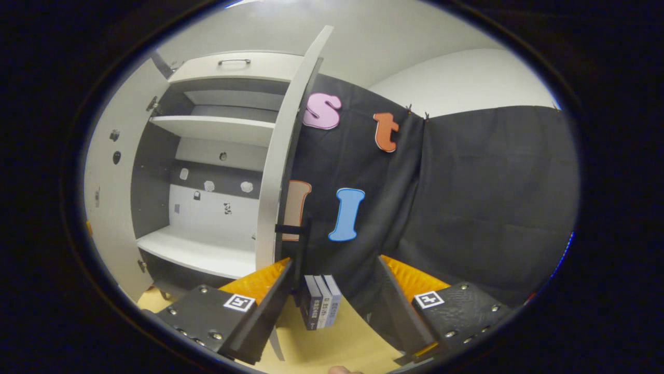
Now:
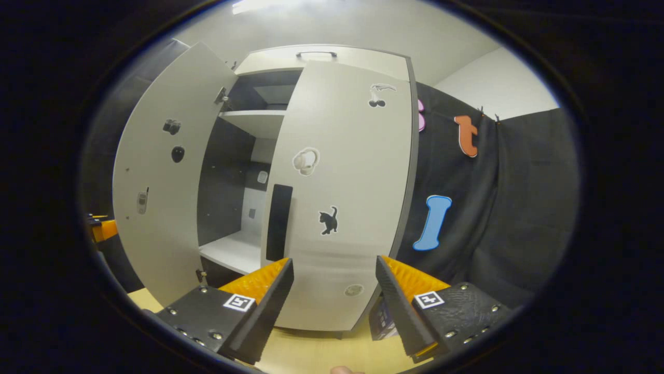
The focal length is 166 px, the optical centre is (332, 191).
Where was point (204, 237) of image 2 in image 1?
[138, 231]
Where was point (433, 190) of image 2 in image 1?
[344, 183]
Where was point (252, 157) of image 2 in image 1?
[177, 156]
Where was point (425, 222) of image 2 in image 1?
[337, 213]
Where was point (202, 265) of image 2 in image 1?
[141, 256]
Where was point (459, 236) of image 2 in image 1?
[377, 226]
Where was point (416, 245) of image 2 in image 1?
[331, 236]
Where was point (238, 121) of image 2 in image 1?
[166, 125]
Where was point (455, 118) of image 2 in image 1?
[375, 115]
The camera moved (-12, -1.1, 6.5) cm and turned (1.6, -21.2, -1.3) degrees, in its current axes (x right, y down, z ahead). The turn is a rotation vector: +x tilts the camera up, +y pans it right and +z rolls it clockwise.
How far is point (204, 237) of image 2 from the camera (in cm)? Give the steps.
Match in image 1: (138, 231)
Lens distortion: too large to triangulate
Estimated depth ~ 36.0 cm
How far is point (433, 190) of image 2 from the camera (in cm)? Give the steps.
Match in image 1: (344, 183)
Lens distortion: too large to triangulate
Estimated depth ~ 66.0 cm
